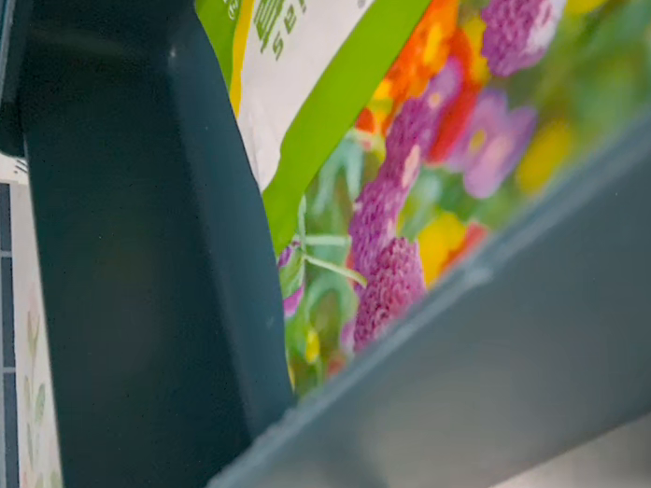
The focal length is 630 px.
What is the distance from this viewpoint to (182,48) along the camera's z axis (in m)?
0.223

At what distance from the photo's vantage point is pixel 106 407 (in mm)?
171

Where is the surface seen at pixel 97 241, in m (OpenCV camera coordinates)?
(-0.068, 0.000, 0.190)

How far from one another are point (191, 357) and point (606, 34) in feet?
0.465

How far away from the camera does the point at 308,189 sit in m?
0.141

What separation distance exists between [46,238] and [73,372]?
1.52 inches

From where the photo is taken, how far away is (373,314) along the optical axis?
121 mm

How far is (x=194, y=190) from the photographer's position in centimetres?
21.0

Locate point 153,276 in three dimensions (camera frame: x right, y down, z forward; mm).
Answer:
(-52, 10, 193)

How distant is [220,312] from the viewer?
19.7 cm

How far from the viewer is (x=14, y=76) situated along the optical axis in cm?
18.5

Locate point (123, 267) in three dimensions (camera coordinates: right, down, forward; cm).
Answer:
(-6.0, 0.7, 19.0)

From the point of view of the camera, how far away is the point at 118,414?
172mm

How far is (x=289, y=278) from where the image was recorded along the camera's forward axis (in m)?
0.149
